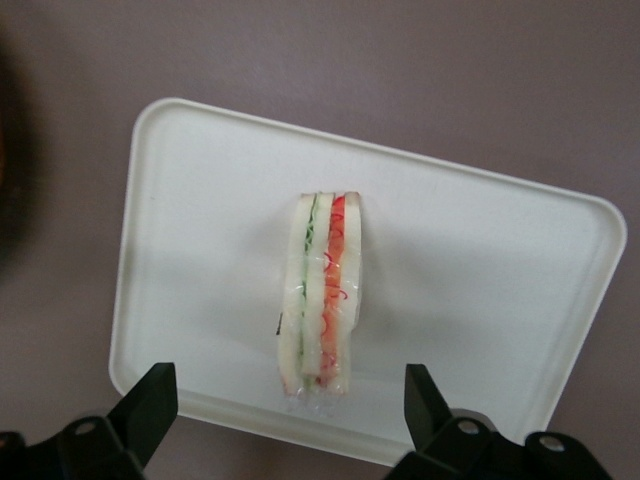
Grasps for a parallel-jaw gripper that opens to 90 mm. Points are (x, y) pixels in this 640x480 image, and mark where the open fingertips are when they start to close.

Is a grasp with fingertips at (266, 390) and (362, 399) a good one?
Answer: No

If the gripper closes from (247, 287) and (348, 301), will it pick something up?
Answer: No

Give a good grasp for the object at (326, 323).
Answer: [[272, 286], [374, 296]]

